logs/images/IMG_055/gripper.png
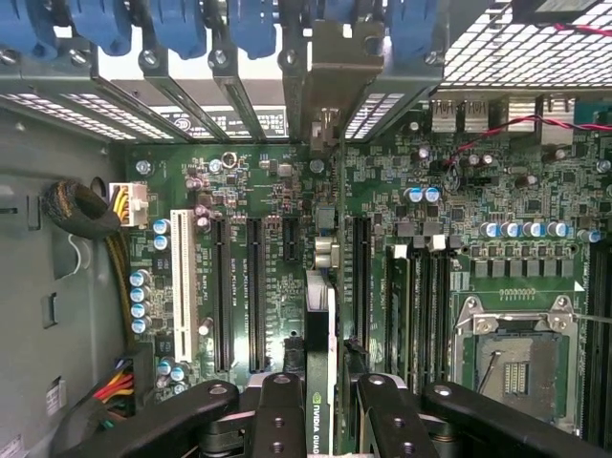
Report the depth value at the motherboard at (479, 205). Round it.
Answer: 22 centimeters
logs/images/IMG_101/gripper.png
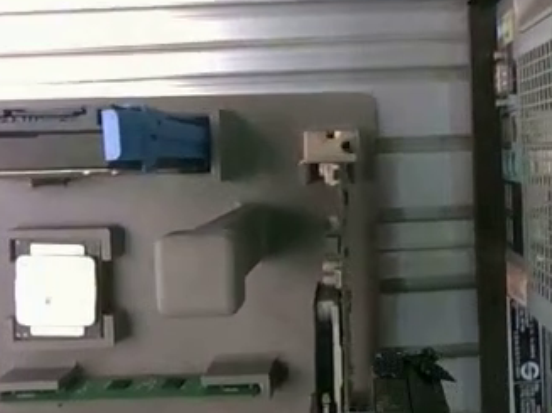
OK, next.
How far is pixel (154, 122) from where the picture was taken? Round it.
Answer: 26 centimeters
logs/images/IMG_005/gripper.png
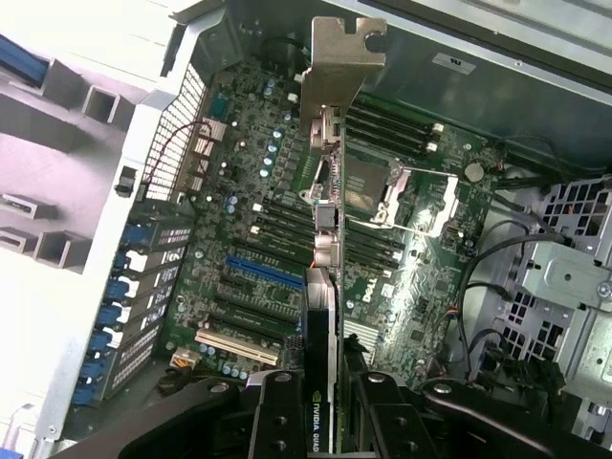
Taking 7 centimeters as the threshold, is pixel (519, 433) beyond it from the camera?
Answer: yes
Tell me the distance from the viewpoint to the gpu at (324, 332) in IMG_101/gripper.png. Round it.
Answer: 30 centimeters
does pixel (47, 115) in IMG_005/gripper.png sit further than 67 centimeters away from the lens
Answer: no
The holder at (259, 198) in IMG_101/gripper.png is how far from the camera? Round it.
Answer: 38 centimeters
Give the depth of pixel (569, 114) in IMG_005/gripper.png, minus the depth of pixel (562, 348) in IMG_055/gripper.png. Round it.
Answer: 6 centimeters
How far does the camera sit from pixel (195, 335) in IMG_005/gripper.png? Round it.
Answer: 39 centimeters
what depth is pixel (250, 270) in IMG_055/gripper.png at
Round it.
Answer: 22 centimeters
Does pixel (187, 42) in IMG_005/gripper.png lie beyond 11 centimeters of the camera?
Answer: yes
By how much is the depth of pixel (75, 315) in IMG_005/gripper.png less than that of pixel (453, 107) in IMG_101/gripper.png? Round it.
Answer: 13 centimeters
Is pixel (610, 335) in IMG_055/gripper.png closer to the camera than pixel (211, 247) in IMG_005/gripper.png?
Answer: yes
